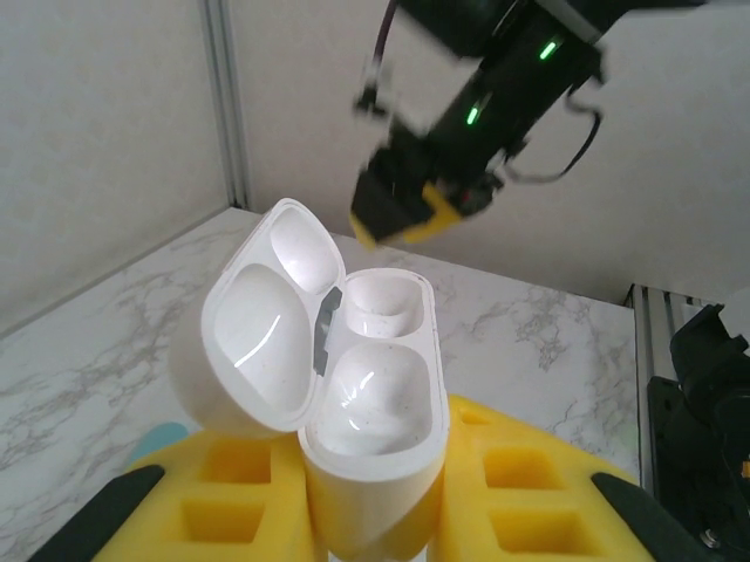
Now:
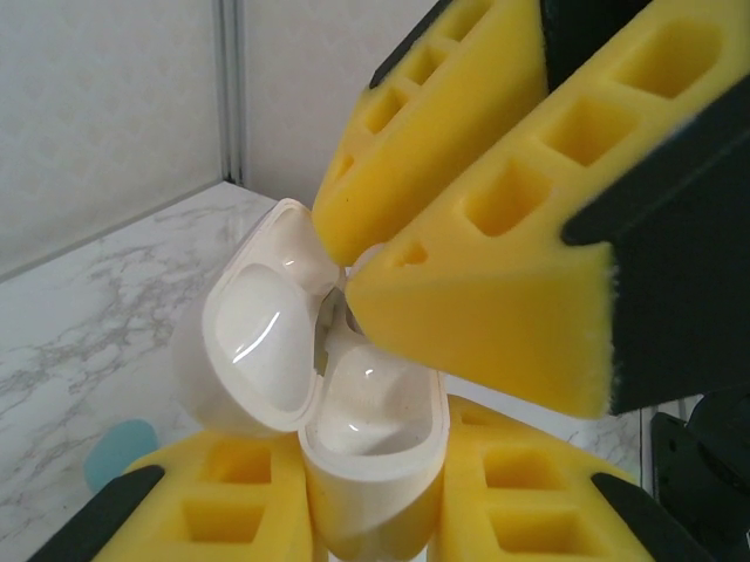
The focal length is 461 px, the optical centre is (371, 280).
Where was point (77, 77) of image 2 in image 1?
[92, 127]
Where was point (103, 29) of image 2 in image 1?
[111, 82]
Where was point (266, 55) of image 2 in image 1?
[258, 87]
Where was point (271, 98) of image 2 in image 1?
[267, 126]
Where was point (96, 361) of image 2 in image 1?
[130, 377]
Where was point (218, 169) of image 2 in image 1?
[224, 196]
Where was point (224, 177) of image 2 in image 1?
[230, 203]
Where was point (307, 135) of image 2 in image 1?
[303, 155]
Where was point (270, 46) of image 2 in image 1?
[261, 78]
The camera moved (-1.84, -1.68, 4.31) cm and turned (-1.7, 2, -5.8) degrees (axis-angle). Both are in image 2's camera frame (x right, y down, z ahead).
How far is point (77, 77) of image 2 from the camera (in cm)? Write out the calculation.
In image 1: (92, 127)
Lens distortion: small
With the camera's turn undone = (92, 127) rotated by (1.7, -2, 5.8) degrees = (85, 79)
Parallax in x = 85 - 77 = 8 px, too small to triangulate
Depth: about 56.1 cm
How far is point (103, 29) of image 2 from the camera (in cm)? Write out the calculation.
In image 1: (111, 82)
Lens distortion: small
With the camera's turn undone = (111, 82) rotated by (1.7, -2, 5.8) degrees = (108, 34)
Parallax in x = 108 - 103 = 5 px, too small to triangulate
Depth: about 56.7 cm
